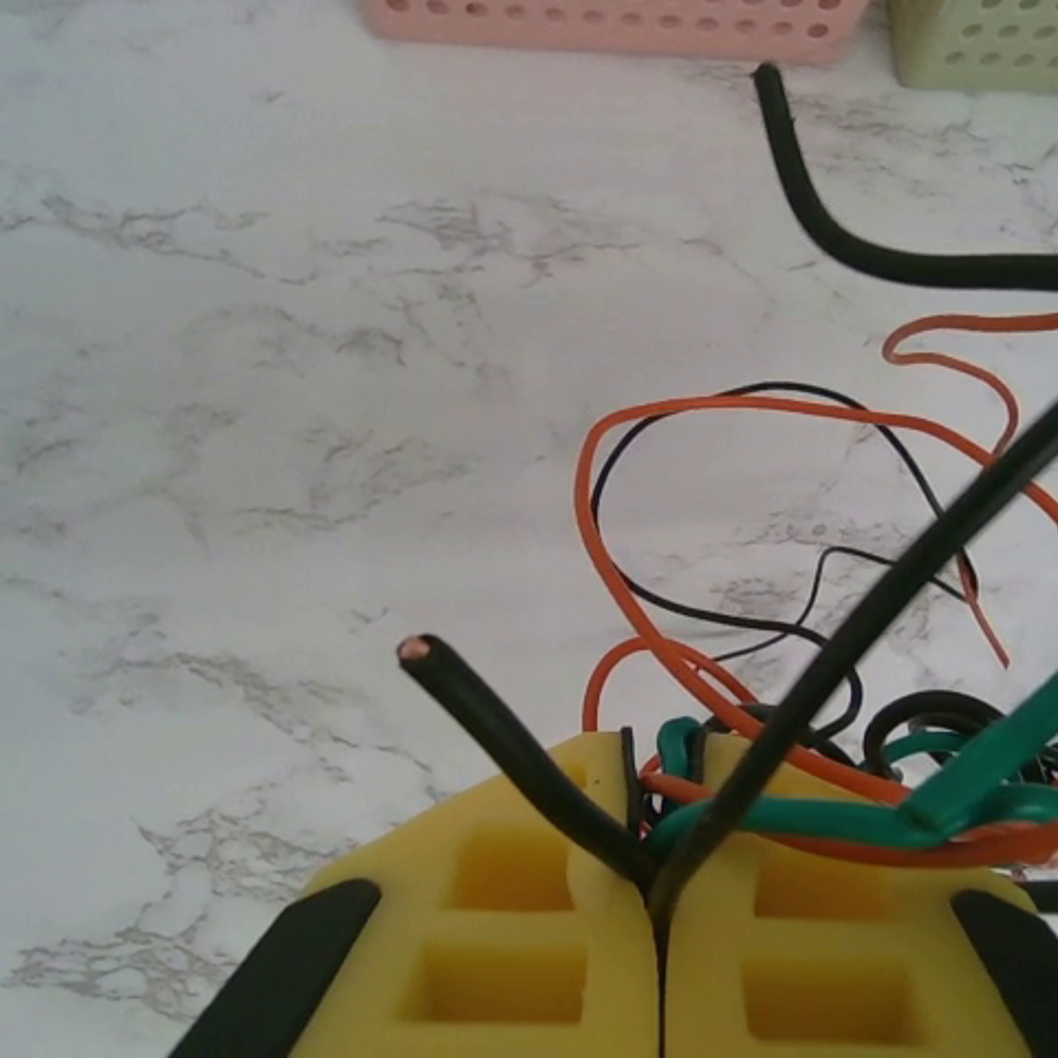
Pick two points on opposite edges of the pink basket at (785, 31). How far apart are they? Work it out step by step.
Physical span ≈ 18.7 cm
Edges: (378, 30), (851, 30)
Span in the image = 851 − 378 = 473 px
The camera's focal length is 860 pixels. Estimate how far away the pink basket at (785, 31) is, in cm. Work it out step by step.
Depth = focal length × physical span ÷ span in the image = 860 × 18.7 ÷ 473 = 34.0 cm
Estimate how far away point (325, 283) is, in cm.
32.1
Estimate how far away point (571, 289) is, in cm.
33.0
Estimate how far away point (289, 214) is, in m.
0.325
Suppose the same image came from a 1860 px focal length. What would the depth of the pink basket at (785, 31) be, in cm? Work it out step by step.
Depth = focal length × physical span ÷ span in the image = 1860 × 18.7 ÷ 473 = 73.5 cm
